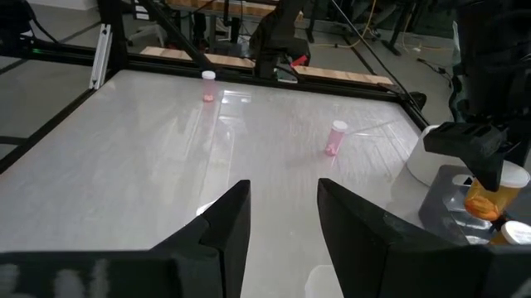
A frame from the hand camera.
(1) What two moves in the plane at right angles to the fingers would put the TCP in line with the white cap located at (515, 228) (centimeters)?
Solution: 27.6cm to the right and 13.9cm down
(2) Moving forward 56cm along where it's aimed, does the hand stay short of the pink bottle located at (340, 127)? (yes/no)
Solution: no
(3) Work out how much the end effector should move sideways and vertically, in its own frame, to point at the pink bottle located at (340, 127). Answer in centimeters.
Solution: 11.9cm to the right and 7.4cm down
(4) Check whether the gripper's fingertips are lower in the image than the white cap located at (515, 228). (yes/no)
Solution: no
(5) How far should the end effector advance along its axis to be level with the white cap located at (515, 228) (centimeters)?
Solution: 16.0cm
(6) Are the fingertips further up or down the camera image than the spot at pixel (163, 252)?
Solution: up
